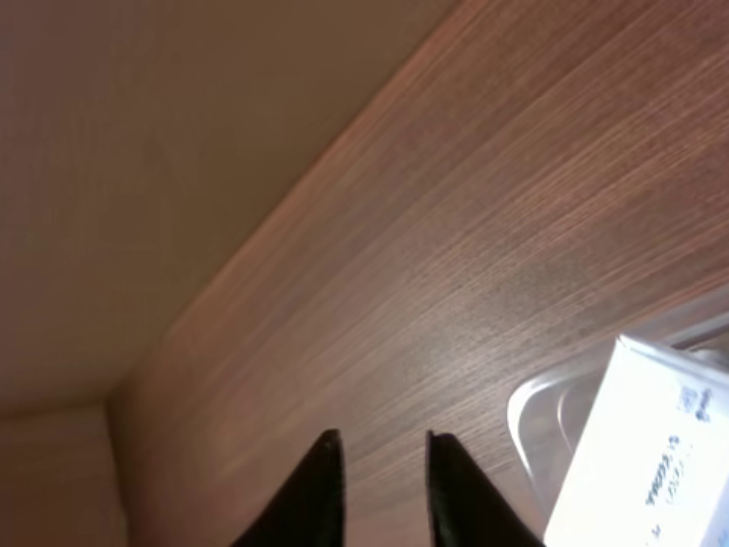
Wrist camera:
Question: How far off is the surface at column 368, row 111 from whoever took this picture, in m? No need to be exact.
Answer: around 0.39m

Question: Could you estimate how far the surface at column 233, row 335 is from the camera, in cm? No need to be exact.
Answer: around 53cm

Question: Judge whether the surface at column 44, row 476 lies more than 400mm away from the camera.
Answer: yes

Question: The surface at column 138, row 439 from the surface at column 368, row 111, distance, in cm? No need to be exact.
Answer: around 57cm

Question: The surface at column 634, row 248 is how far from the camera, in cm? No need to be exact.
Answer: around 25cm

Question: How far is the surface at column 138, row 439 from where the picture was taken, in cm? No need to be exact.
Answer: around 70cm

